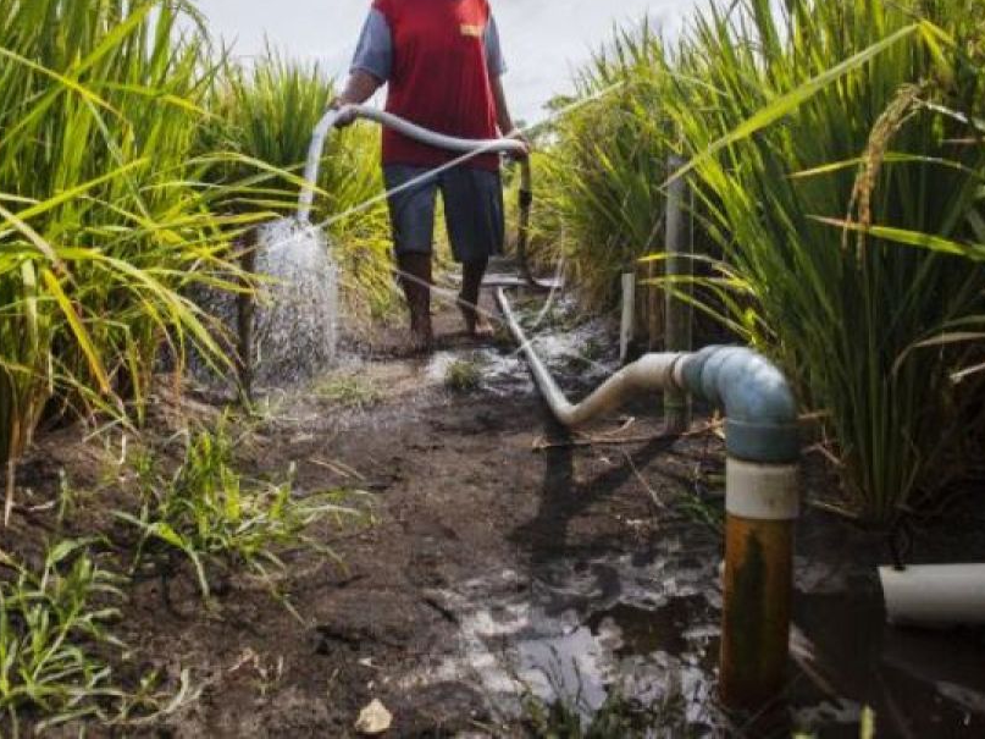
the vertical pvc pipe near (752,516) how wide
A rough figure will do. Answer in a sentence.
A grasp on the vertical pvc pipe near (752,516) requires a jaw opening of about 0.1 metres.
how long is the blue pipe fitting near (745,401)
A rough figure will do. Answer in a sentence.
Based on the photo, the length of the blue pipe fitting near (745,401) is estimated at 0.2 metres.
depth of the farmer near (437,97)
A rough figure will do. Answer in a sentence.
Measured from the camera, the farmer near (437,97) is 4.4 metres away.
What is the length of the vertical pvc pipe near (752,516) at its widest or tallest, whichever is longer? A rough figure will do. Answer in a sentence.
From one end to the other, the vertical pvc pipe near (752,516) is roughly 0.5 metres.
